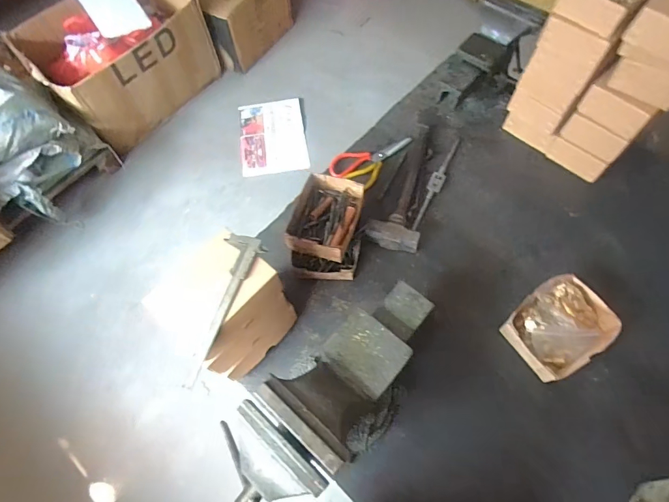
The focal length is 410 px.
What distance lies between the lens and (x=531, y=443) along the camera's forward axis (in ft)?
2.35

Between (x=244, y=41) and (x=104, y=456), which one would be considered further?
(x=244, y=41)

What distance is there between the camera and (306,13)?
2089 millimetres

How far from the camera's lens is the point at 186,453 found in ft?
4.23

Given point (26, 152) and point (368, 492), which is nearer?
point (368, 492)

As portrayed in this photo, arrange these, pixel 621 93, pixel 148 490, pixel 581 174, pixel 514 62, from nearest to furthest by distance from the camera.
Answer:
1. pixel 621 93
2. pixel 581 174
3. pixel 514 62
4. pixel 148 490

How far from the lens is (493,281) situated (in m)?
0.81

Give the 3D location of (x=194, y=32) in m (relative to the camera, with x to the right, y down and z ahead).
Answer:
(-0.600, -0.935, 1.744)

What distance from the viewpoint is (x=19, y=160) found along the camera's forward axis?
145.5 centimetres

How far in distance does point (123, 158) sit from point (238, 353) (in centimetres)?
147.1

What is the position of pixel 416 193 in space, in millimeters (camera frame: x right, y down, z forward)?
(183, -127, 904)

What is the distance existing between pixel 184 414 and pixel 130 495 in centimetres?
26.8

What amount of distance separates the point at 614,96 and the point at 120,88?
5.519ft

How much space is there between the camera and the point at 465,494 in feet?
2.23

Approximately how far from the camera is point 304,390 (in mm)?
570

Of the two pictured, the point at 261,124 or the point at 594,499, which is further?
the point at 261,124

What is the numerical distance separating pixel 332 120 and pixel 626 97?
124.4 centimetres

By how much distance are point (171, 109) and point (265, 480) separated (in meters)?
1.78

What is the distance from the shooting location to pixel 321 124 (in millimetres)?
1829

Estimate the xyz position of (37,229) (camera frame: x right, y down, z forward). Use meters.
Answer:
(-1.154, -0.085, 1.581)

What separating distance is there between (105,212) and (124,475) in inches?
39.40

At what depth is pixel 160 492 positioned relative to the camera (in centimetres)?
125.1

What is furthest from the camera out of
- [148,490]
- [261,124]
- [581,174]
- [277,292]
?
[261,124]
